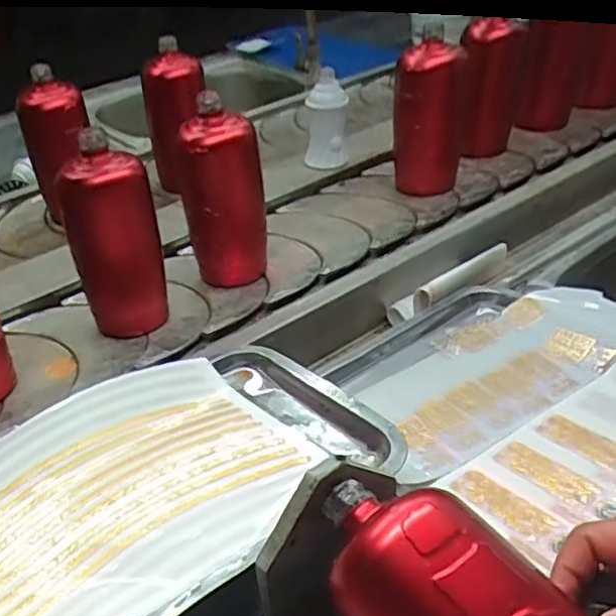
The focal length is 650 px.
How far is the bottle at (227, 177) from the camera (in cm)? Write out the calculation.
Edges: (212, 89), (228, 288)
Real span ≈ 20.4 cm
Span in pixels = √((228 - 212)² + (288 - 89)²) = 200 px
Distance = focal length × real span / span in pixels = 650 × 20.4 / 200 = 66.3 cm
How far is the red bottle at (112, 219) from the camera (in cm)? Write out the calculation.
Edges: (86, 127), (140, 337)
Real span ≈ 20.7 cm
Span in pixels = √((140 - 86)² + (337 - 127)²) = 217 px
Distance = focal length × real span / span in pixels = 650 × 20.7 / 217 = 62.0 cm
